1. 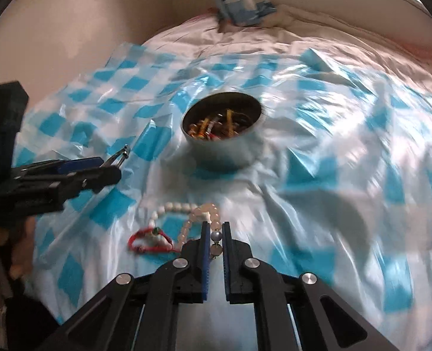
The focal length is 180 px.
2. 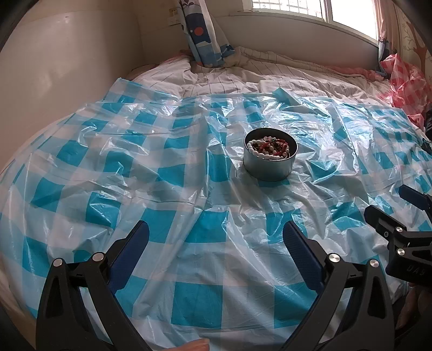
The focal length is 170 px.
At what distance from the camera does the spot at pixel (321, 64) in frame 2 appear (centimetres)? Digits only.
80.3
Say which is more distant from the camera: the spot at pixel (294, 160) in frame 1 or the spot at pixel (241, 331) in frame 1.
spot at pixel (294, 160) in frame 1
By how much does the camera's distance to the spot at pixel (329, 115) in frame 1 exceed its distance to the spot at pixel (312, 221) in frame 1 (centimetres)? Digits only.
8.3
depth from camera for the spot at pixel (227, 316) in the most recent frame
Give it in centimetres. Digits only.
13.1
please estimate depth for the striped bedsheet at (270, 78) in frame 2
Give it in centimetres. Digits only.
65.2
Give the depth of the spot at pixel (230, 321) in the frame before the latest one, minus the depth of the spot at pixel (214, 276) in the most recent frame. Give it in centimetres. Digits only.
-6.7
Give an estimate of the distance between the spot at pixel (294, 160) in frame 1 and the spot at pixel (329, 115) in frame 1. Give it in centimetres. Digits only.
11.5
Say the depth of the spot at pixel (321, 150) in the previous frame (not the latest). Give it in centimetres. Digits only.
18.3
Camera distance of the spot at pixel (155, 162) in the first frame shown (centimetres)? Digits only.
23.2
